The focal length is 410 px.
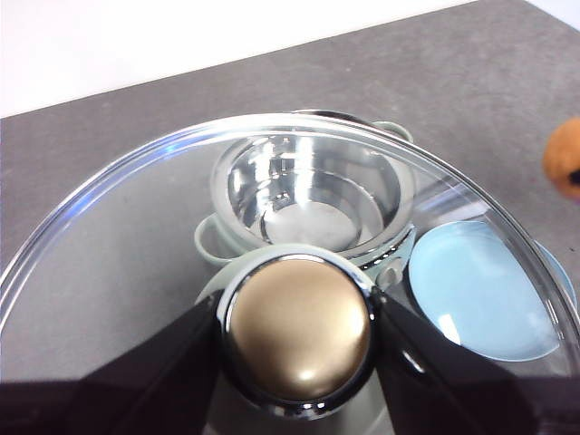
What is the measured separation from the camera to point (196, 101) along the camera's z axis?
778 mm

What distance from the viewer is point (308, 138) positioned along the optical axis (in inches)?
7.66

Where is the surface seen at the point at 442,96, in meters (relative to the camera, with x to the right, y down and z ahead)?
(0.280, -0.234, 0.794)

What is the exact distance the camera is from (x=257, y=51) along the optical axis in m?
0.887

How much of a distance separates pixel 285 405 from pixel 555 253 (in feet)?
1.929

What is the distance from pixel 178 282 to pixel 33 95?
48.3 centimetres

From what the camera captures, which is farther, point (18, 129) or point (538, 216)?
point (18, 129)

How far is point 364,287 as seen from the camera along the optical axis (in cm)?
11.4

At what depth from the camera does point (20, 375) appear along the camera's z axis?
46.1cm

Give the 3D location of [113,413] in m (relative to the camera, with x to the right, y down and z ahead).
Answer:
(-0.028, 0.030, 0.064)

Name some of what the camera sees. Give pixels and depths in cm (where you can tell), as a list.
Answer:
- steamer (313, 194)
- potato (564, 159)
- glass lid (137, 236)
- plate (476, 290): 52.1 cm

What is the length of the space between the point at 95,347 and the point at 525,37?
103.9 centimetres

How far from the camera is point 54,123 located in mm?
736

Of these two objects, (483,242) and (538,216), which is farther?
(538,216)

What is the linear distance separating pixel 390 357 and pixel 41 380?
19.34 inches

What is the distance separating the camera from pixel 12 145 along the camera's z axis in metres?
0.699

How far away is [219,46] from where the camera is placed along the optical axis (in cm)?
83.7

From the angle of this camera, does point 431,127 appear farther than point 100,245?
Yes
